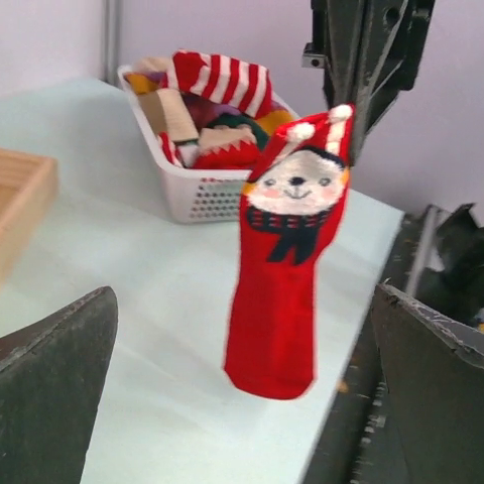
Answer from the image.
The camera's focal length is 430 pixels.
Prompt: Which way along the left-right axis of the frame is the white basket @ <201, 191> from the hand?
Response: left

Prompt: Find the white basket @ <201, 191> in the image. Is the red sock @ <295, 189> to the right or left of it?
Response: right

Prompt: If the white basket @ <201, 191> were pushed to the red sock @ <295, 189>, would it move closer to the viewer or farther from the viewer?
Response: closer

